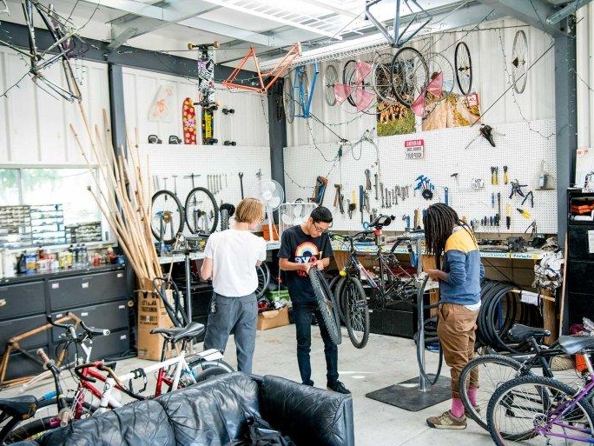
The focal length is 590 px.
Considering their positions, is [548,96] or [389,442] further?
[548,96]

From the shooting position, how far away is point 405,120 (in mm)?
7255

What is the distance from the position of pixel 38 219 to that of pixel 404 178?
4.23 m

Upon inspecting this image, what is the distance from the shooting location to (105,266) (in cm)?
616

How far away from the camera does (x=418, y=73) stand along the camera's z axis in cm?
703

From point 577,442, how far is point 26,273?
5.00m

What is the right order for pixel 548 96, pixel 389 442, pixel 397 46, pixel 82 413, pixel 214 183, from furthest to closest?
1. pixel 214 183
2. pixel 548 96
3. pixel 397 46
4. pixel 389 442
5. pixel 82 413

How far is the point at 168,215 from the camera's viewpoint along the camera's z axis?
7.13 m

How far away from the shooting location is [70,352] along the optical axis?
5.97 m

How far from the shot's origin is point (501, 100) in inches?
252

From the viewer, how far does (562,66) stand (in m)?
5.67

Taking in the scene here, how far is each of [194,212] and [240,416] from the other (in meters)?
4.54

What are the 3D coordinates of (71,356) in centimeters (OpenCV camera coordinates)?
(-228, 136, 599)

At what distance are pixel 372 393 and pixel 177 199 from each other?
3.49 meters

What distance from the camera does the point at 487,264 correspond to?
662 cm

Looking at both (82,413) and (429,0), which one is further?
(429,0)

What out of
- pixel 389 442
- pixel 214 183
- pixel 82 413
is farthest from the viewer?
pixel 214 183

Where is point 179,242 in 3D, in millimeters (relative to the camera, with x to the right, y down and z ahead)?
(-1399, 227, 7000)

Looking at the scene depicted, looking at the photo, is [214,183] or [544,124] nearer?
[544,124]

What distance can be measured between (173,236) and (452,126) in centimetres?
362

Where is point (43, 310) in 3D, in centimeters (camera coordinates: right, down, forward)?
(-244, 85, 571)

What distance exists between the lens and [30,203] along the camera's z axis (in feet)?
20.4

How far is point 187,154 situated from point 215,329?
3.78 meters
